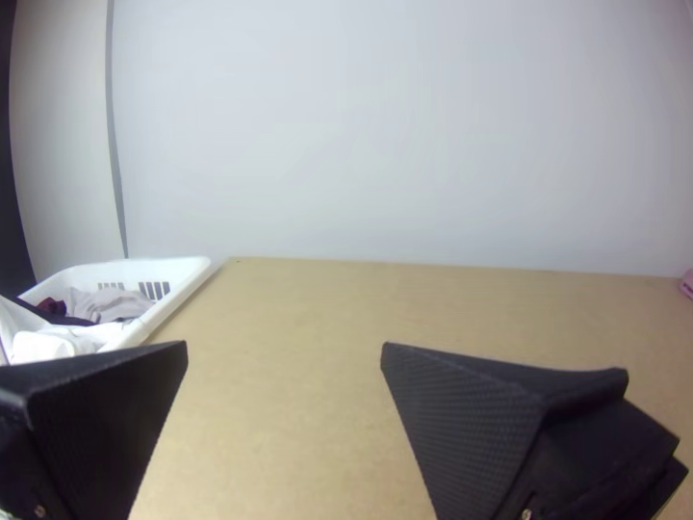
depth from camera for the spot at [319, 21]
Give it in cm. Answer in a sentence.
From where the picture was taken, the spot at [319, 21] is about 53.7 cm away.
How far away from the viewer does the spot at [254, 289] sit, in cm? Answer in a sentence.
From the lens, the spot at [254, 289] is about 45.8 cm away.
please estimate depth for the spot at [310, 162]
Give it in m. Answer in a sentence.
Along the camera's viewing axis, the spot at [310, 162] is 0.647 m out.
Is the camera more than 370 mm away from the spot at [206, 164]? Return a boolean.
true
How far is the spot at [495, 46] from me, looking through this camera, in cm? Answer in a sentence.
The spot at [495, 46] appears at a camera distance of 52.3 cm.
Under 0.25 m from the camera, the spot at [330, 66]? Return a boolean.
false
